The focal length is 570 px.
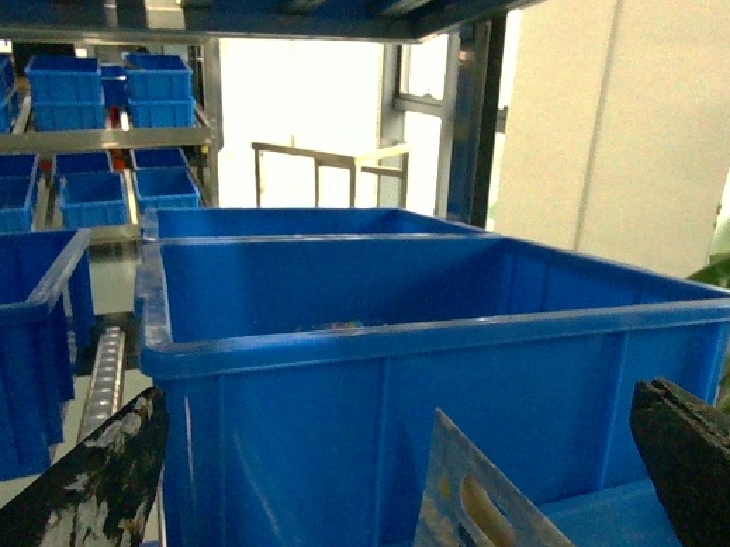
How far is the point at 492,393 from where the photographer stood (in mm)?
386

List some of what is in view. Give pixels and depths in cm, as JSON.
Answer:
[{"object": "flower gift bag", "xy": [490, 533], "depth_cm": 25.6}]

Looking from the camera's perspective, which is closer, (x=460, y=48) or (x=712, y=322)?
(x=712, y=322)

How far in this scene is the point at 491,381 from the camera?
383 mm

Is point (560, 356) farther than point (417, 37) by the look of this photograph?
No

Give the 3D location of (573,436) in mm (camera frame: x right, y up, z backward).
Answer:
(156, -123, -426)

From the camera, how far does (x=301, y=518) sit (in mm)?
353

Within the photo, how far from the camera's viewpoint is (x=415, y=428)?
369 millimetres

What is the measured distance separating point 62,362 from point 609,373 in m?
0.538

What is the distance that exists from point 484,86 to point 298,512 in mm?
681

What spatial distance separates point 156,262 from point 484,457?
35.2 centimetres

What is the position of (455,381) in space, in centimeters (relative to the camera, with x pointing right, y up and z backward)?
(5.9, -7.1, -37.0)

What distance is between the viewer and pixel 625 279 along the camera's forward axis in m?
0.581

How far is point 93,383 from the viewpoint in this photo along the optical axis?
29.72 inches

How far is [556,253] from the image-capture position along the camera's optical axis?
2.247 ft

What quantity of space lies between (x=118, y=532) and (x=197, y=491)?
0.260 meters

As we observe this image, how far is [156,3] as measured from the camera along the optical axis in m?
0.768

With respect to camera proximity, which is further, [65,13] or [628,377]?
[65,13]
